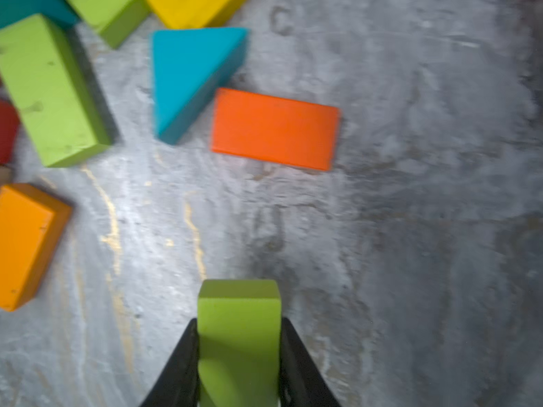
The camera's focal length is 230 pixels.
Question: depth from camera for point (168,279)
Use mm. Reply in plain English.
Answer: Along the camera's viewing axis, point (168,279) is 128 mm out.

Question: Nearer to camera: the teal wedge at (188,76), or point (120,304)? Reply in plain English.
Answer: From the camera's viewpoint, the closer of the teal wedge at (188,76) and point (120,304) is the teal wedge at (188,76).

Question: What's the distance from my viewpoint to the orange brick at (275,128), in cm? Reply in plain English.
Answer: The orange brick at (275,128) appears at a camera distance of 11.7 cm.

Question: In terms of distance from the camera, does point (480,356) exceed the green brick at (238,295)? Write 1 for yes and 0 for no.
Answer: 1

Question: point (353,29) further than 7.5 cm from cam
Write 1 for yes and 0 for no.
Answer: 1

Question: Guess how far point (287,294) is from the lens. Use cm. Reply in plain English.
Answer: Relative to the camera, point (287,294) sits at a depth of 14.3 cm.

